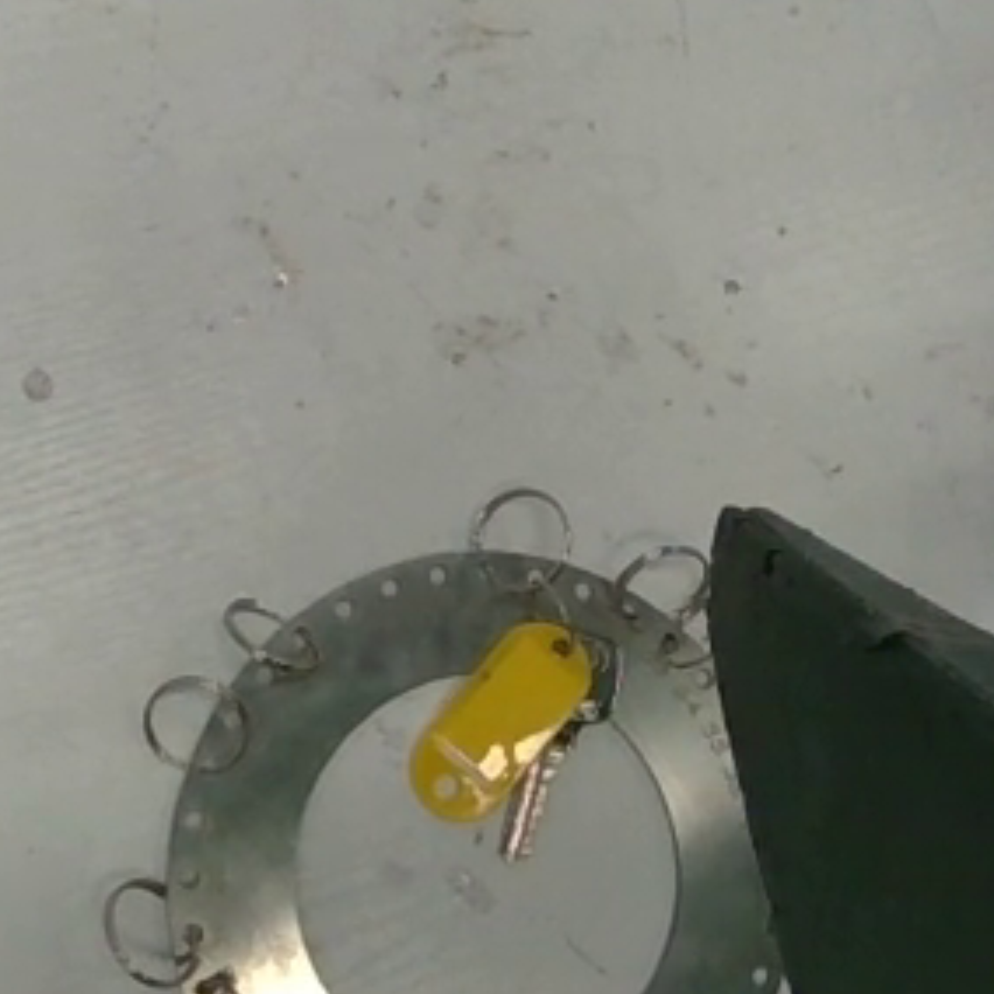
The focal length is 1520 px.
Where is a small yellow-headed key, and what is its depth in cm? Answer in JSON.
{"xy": [519, 698], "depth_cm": 33.3}
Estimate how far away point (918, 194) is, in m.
0.381
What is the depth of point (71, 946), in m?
0.314
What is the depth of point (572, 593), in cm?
34.5
